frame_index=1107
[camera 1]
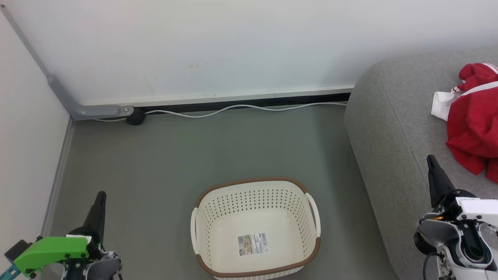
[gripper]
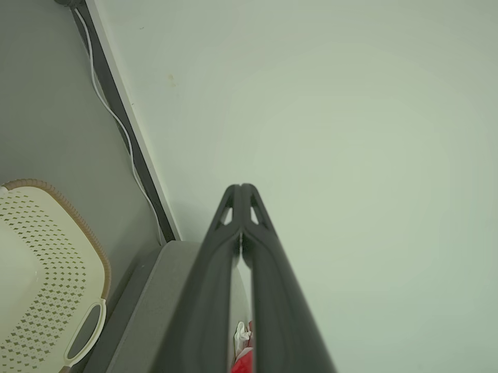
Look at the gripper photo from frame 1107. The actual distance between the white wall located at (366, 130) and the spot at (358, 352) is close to 44.5 in.
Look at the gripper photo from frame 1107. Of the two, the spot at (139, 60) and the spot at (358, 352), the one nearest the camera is the spot at (139, 60).
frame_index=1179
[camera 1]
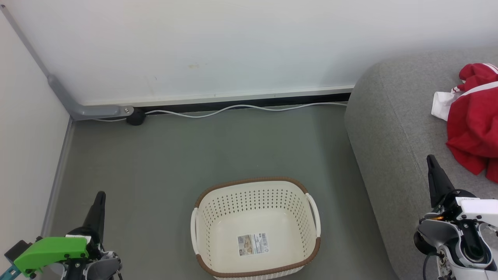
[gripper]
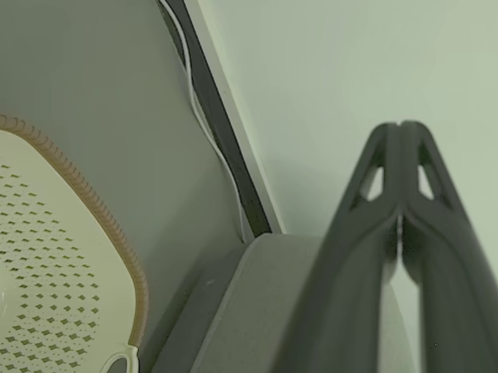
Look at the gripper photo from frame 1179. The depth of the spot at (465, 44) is 21.4 in.
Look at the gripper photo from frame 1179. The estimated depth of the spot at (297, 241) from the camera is 27.8 in.
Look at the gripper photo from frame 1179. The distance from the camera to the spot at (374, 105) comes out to 26.2 in.
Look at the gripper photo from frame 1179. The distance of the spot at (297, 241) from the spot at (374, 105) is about 8.6 in.
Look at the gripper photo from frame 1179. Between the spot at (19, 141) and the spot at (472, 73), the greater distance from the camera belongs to the spot at (472, 73).
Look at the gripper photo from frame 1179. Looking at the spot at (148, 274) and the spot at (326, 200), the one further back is the spot at (326, 200).
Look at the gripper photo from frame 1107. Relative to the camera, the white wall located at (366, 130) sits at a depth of 22.2 in.
